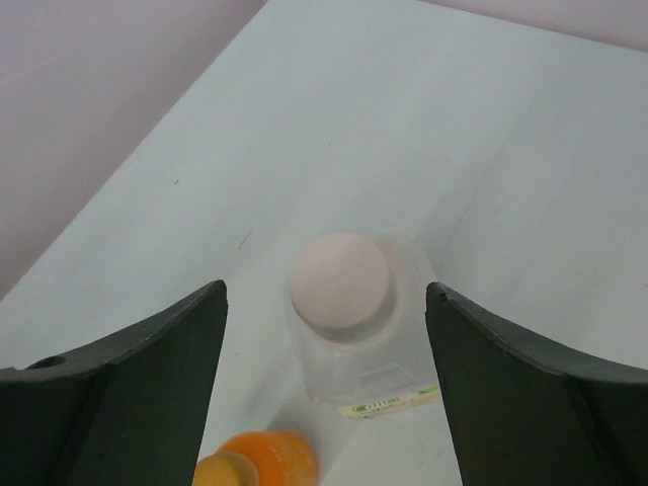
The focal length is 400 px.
Is the width of the white cap above 70 millimeters?
No
which one closer to camera, the small orange bottle or the white cap?
The white cap
How much is the distance from the white cap seen at (338, 282) to the small orange bottle seen at (255, 458)? Answer in millimeters.
~174 millimeters
